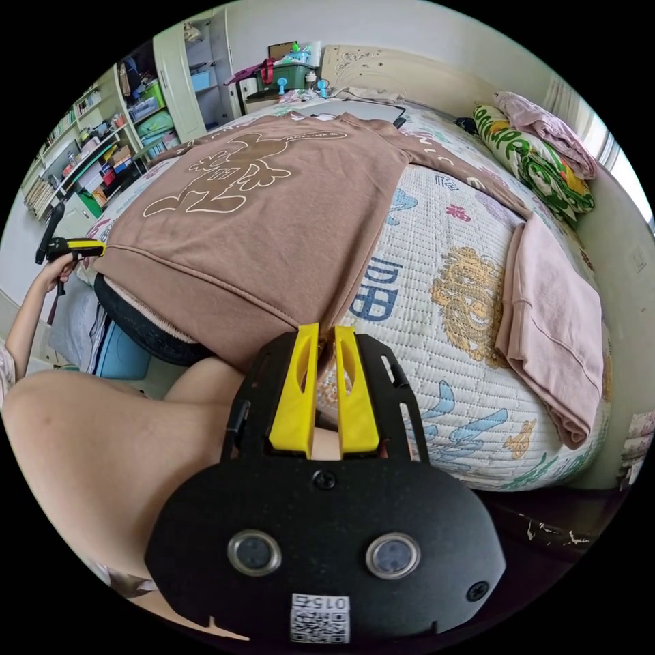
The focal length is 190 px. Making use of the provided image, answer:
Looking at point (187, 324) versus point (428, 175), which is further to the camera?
point (428, 175)

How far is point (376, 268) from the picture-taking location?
10.73 inches

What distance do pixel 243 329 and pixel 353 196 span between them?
289mm

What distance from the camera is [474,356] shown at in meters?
0.221

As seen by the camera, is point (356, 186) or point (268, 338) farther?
point (356, 186)

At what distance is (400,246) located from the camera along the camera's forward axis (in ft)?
0.923

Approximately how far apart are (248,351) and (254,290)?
7.7cm

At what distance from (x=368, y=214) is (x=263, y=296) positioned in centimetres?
21.7

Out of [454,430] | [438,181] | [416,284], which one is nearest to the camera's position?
[454,430]

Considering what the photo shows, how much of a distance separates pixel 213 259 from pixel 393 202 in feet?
1.136

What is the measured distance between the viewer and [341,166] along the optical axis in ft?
1.065

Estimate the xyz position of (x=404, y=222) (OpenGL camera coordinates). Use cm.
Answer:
(14.8, 19.9, -30.3)

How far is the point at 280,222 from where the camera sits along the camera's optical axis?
266mm

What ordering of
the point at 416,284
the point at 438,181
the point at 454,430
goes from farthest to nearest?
1. the point at 438,181
2. the point at 416,284
3. the point at 454,430

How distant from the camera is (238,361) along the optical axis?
226mm

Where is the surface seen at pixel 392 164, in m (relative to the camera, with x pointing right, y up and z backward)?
(0.163, 0.398, -0.340)

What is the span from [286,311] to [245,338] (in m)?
0.061

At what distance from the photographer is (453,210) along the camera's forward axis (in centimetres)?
32.2

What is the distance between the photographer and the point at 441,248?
282 mm

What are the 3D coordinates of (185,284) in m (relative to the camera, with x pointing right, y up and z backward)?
(-0.207, 0.069, -0.238)

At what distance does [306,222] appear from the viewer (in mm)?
266

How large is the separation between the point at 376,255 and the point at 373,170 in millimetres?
237

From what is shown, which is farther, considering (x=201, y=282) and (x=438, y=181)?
(x=438, y=181)
